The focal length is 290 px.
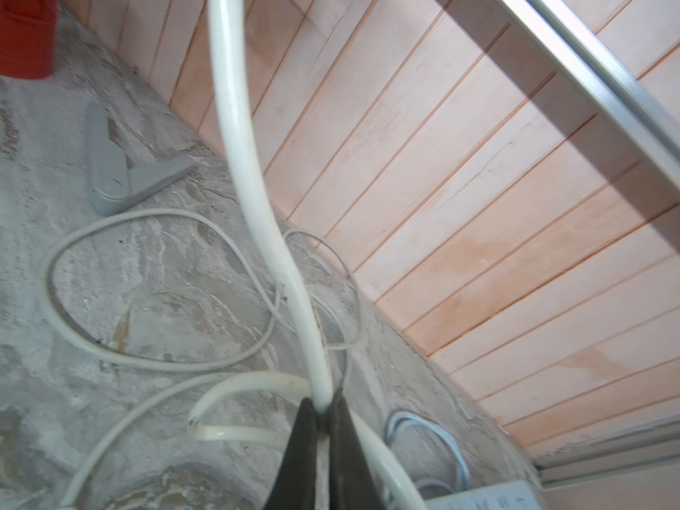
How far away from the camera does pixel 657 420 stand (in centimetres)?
44.8

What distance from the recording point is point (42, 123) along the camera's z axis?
29.0 centimetres

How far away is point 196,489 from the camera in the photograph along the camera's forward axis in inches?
7.90

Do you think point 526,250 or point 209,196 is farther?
point 526,250

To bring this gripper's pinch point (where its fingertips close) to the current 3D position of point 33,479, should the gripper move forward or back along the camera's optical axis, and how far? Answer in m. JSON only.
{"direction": "forward", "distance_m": 0.061}

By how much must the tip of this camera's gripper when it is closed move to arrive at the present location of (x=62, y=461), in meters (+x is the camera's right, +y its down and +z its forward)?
(-0.167, 0.069, 0.072)

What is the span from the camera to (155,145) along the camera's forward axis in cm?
37.8

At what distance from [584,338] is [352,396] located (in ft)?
1.183

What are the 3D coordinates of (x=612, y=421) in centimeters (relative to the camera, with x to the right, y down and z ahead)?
(42.2, 24.0, 47.0)

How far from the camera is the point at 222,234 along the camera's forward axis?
35.4 centimetres

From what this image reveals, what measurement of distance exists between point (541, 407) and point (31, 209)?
71.5 centimetres

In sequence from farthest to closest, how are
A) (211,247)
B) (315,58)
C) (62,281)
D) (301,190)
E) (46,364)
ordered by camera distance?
1. (301,190)
2. (315,58)
3. (211,247)
4. (62,281)
5. (46,364)

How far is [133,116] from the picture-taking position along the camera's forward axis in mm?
384

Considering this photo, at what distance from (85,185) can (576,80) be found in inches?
20.44

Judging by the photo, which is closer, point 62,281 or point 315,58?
point 62,281

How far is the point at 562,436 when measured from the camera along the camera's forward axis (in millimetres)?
505

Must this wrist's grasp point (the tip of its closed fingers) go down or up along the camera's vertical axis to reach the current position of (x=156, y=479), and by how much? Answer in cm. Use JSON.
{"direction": "down", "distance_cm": 9.4}

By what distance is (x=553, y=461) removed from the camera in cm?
51.3

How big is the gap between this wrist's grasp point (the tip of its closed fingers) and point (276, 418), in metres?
0.204

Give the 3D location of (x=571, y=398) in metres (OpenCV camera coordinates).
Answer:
(0.366, 0.212, 0.476)

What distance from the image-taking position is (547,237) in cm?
41.0

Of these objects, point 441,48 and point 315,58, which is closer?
point 441,48

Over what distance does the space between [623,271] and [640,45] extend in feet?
0.810

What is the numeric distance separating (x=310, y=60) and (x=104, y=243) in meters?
0.338

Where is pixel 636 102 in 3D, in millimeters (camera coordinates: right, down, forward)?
(297, -143, 302)

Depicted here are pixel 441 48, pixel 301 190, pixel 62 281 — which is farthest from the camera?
pixel 301 190

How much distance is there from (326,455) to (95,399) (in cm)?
17.3
